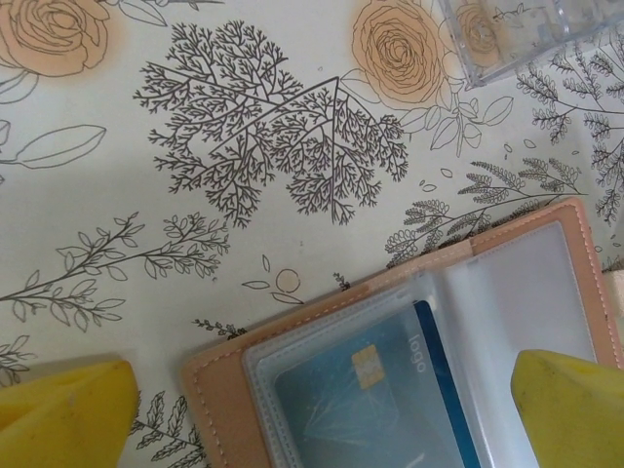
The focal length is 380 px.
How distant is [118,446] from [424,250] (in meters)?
0.106

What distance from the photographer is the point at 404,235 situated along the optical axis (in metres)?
0.131

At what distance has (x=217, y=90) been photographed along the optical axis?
0.109 m

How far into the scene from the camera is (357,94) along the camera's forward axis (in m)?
0.127

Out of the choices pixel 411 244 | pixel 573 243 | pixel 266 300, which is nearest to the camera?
pixel 266 300

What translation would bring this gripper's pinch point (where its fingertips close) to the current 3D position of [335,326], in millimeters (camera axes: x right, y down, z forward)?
(4, -8, 17)

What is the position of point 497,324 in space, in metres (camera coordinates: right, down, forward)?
(0.066, 0.032, 0.136)

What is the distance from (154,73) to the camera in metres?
0.103

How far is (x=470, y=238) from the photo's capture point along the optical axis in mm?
140

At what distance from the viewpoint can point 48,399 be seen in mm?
71

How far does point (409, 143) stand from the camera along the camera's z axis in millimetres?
134

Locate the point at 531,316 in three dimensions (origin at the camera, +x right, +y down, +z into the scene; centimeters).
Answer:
(8.3, 3.1, 14.4)

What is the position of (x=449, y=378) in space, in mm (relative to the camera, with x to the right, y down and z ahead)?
(43, 46, 121)

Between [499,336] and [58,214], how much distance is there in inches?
5.61

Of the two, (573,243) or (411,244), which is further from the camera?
(573,243)

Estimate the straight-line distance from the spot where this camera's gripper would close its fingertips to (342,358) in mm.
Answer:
15

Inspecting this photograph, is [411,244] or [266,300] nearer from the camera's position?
[266,300]

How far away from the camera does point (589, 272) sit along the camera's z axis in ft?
0.527

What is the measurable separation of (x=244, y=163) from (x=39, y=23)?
0.059 metres

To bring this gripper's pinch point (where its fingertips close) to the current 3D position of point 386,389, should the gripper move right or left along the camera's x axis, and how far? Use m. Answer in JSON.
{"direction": "right", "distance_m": 0.019}

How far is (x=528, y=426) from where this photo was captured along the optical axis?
8.7 cm

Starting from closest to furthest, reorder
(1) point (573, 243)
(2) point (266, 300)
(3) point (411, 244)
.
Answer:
(2) point (266, 300) → (3) point (411, 244) → (1) point (573, 243)

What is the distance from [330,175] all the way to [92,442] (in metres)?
0.091

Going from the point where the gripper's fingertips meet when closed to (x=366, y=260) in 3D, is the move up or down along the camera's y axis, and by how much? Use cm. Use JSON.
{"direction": "up", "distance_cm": 2.6}

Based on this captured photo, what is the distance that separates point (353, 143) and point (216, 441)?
97 mm

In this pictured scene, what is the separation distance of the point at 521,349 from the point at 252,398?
0.329ft

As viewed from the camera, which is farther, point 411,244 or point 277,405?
point 411,244
